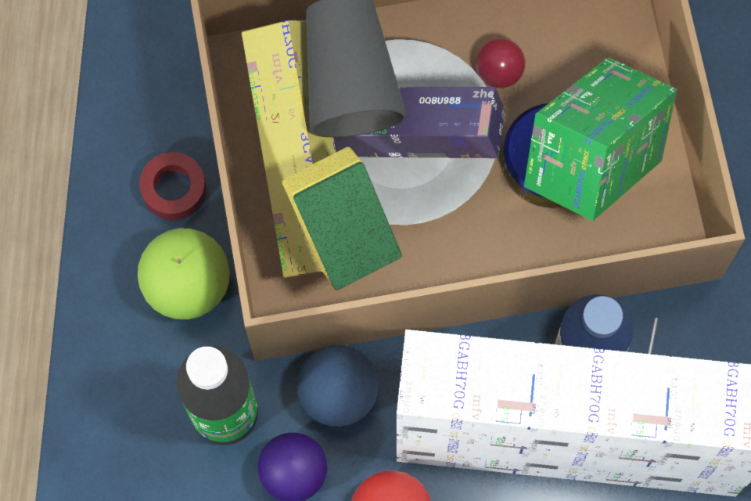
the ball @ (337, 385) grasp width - 7 cm.
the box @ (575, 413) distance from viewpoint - 149 cm.
